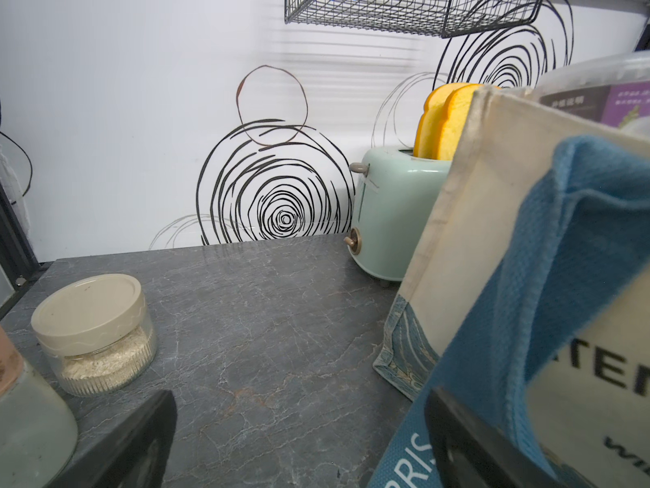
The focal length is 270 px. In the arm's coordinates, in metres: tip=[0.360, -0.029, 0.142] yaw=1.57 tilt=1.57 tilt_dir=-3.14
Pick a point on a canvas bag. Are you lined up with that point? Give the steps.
Canvas bag: at (469, 203)
Where the gripper would land if lowered vertically: below the image
Offset right in the image ≈ 0.103 m
Offset up in the image ≈ 0.098 m
Image right, in the arm's axes = (cos(yaw), sin(yaw)) = (cos(1.57), sin(1.57)) = (0.001, 1.000)
Image up, in the arm's axes = (-sin(yaw), cos(yaw)) = (-1.000, 0.001)
Move = offset right × image right + offset up × image up = 0.103 × (0.001, 1.000) + 0.098 × (-1.000, 0.001) = (-0.098, 0.103) m
New position = tip + move = (0.360, -0.029) + (-0.098, 0.103) = (0.262, 0.074) m
Length of the move = √((-0.098)² + 0.103²) = 0.142 m
Lined up (within 0.02 m)? 0.142 ≥ 0.02, so no
